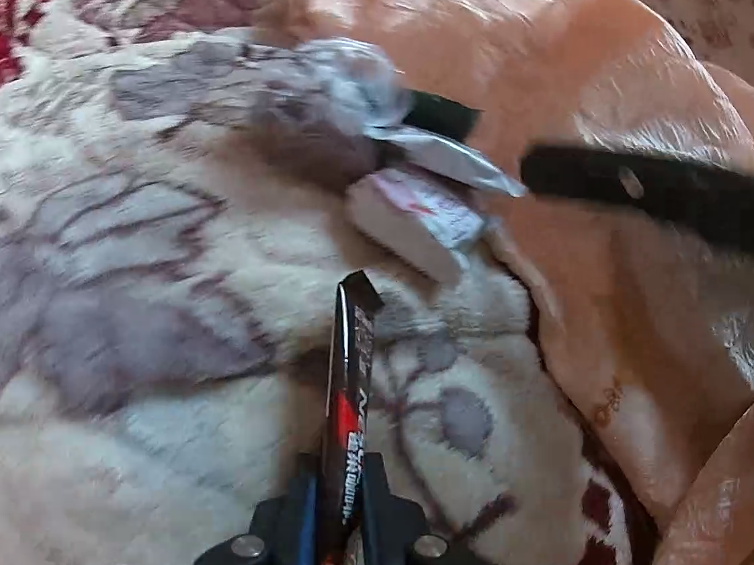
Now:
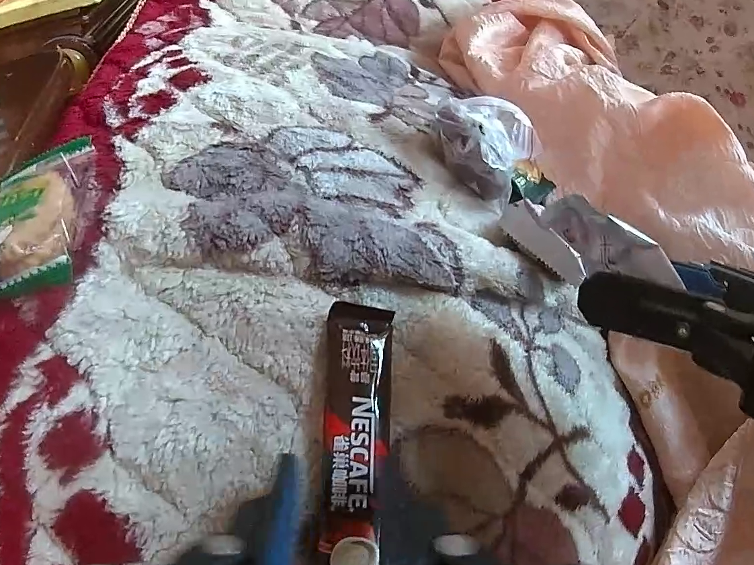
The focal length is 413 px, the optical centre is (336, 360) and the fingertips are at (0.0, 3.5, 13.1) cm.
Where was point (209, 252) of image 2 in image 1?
out of view
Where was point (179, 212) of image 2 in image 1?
out of view
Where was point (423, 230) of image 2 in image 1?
[200, 294]
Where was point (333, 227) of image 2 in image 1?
[73, 340]
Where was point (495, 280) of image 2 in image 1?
[321, 334]
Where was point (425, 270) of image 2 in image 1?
[205, 359]
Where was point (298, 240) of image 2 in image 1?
[36, 373]
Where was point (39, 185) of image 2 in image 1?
out of view
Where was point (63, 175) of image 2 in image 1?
out of view
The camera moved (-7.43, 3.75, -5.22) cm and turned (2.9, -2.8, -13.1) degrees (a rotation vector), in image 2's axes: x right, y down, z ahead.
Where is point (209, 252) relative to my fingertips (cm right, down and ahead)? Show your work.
Match in image 1: out of view, so can't triangulate
Estimated depth ≈ 15.5 cm
Right of the camera ≈ -5.1 cm
Down from the camera ≈ -4.3 cm
Offset = (right, down, depth) - fingertips = (-5.1, -4.3, 15.5) - (0.0, 3.5, 13.1) = (-5.1, -7.8, 2.4) cm
Between the fingers? no
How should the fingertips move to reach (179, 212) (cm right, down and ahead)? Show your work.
Match in image 1: out of view, so can't triangulate
Estimated depth ≈ 15.7 cm
Right of the camera ≈ -6.6 cm
Down from the camera ≈ -6.2 cm
Offset = (right, down, depth) - fingertips = (-6.6, -6.2, 15.7) - (0.0, 3.5, 13.1) = (-6.6, -9.7, 2.6) cm
Between the fingers? no
